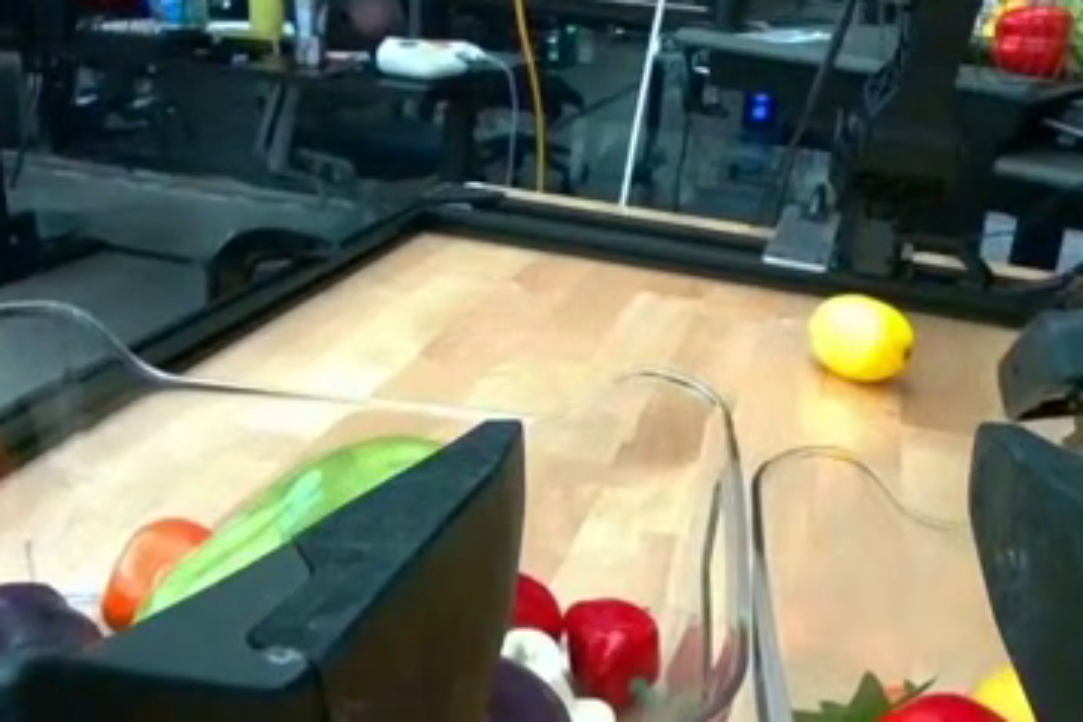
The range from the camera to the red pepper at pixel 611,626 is 32.2 cm.
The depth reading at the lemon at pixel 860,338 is 58.3 cm.
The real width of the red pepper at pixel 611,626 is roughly 2.8 cm.
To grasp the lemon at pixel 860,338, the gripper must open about 5.9 cm.
